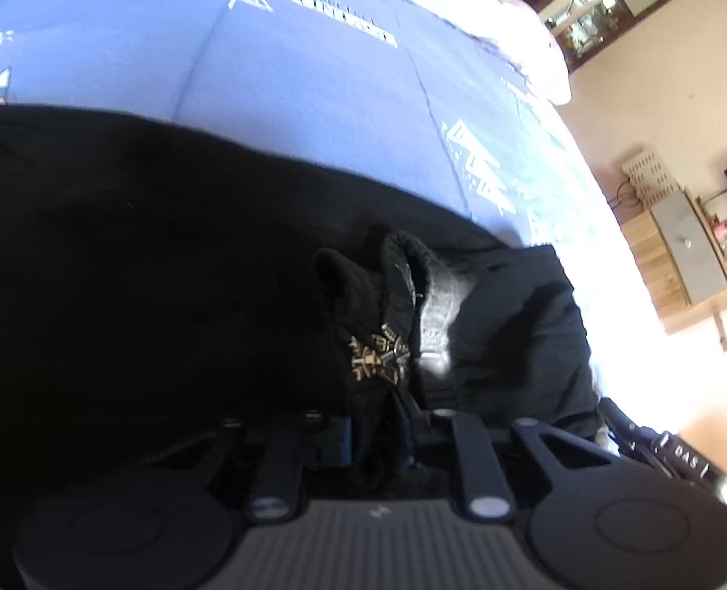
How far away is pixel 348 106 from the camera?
0.290 m

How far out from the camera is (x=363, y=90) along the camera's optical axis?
316mm

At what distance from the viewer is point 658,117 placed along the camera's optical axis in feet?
3.713

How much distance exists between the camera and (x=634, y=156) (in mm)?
1252

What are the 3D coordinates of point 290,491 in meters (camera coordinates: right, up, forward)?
(-0.014, -0.037, 0.063)

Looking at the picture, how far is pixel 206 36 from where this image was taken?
0.234 metres

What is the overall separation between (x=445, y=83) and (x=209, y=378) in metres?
0.475

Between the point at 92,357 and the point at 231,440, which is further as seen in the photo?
the point at 92,357

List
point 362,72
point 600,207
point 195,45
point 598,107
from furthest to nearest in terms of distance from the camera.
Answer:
point 598,107 > point 600,207 > point 362,72 > point 195,45

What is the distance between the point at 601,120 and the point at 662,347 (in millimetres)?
1366

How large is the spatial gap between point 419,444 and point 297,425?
0.033 meters

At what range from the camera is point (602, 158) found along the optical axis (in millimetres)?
1391

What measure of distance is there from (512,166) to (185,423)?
458mm

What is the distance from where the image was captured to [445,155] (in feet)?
1.125

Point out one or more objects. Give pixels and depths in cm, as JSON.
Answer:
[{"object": "blue patterned bed sheet", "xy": [295, 91], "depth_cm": 26.0}, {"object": "black pants", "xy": [145, 266], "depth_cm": 13.6}]

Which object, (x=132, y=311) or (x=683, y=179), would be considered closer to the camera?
(x=132, y=311)

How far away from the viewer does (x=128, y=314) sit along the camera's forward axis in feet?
0.414

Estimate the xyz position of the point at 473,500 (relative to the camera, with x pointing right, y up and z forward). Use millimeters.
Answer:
(20, -37, 58)
